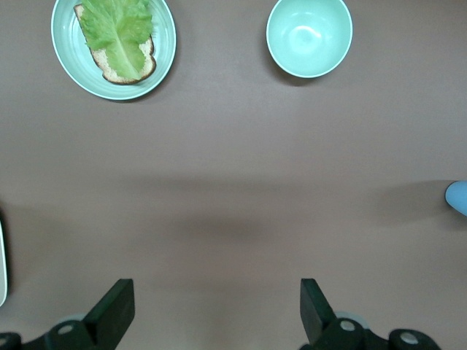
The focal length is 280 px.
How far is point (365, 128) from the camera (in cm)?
52.7
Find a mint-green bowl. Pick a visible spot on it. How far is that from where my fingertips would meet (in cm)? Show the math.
Where the fingertips would meet: at (218, 285), depth ≈ 16.4 cm
Mint-green bowl: at (309, 32), depth ≈ 47.9 cm
Ahead = object depth - fingertip depth = 47.9 - 16.4 = 31.5 cm
Right of the fingertips ≈ 13.5 cm
Down from the fingertips ≈ -31.1 cm
Straight-line distance = √(ahead² + right² + down²) = √(31.5² + 13.5² + (-31.1)²) = 46.3 cm
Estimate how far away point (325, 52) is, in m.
0.476
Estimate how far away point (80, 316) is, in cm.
58.6
